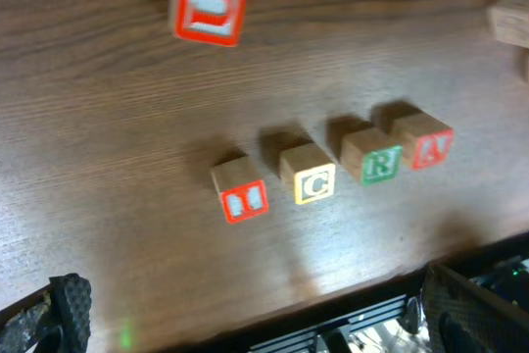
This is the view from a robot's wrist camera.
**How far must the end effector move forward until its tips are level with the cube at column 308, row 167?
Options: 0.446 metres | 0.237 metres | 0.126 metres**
0.126 metres

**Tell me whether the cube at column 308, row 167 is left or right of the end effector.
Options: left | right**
right

